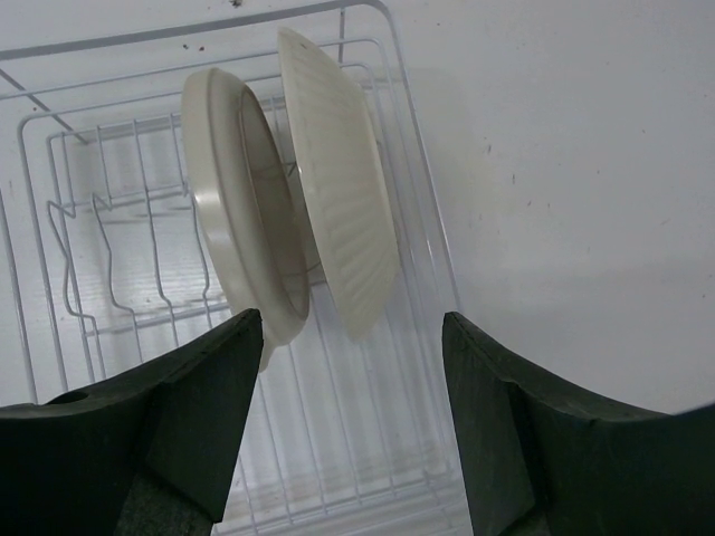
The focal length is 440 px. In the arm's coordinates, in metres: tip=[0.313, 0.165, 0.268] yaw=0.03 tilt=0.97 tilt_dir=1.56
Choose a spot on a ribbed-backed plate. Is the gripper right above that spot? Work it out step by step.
Ribbed-backed plate: pixel (329, 114)
Where the gripper would land: (347, 316)
Error right in the image: about -0.010 m
Error up in the image: about 0.098 m
Image right, in the arm's axes = (cos(yaw), sin(yaw)) = (cos(0.03), sin(0.03)) = (1.000, 0.030)
Image up, in the arm's axes = (-sin(yaw), cos(yaw)) = (-0.030, 1.000)
Move = error right * image right + error up * image up = -0.010 * (1.000, 0.030) + 0.098 * (-0.030, 1.000) = (-0.013, 0.098) m
Target = tip + move = (0.313, 0.165) + (-0.013, 0.098) = (0.300, 0.263) m
Distance to move = sqrt((-0.013)^2 + 0.098^2) = 0.099 m
Lined up (within 0.02 m)? 0.099 >= 0.02, so no
